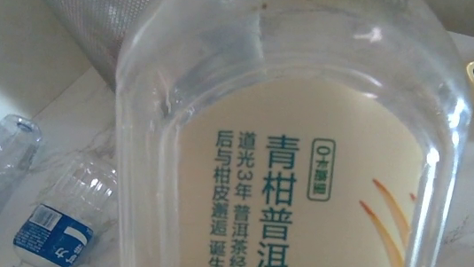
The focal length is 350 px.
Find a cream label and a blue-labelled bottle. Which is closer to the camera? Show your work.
Cream label: at (276, 263), depth ≈ 5.8 cm
Blue-labelled bottle: at (53, 241), depth ≈ 34.8 cm
Comparison: 5.8 < 34.8
Closer: cream label
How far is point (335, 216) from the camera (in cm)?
5.9
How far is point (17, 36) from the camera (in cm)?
46.5
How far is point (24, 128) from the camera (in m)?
0.47
